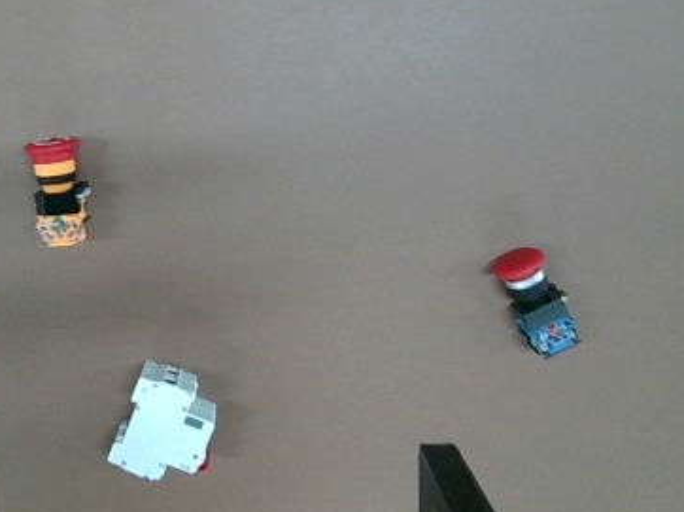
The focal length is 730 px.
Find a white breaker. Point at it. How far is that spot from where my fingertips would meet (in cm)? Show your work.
Where the fingertips would meet: pixel (203, 459), depth ≈ 16.4 cm
White breaker: pixel (163, 424), depth ≈ 54.6 cm
Forward = object depth - fingertip depth = 54.6 - 16.4 = 38.2 cm
Right of the fingertips ≈ -5.5 cm
Down from the fingertips ≈ 11.3 cm
Total distance = √(forward² + right² + down²) = √(38.2² + (-5.5)² + 11.3²) = 40.2 cm
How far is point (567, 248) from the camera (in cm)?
56.3
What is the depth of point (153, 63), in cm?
54.0
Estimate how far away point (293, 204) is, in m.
0.56
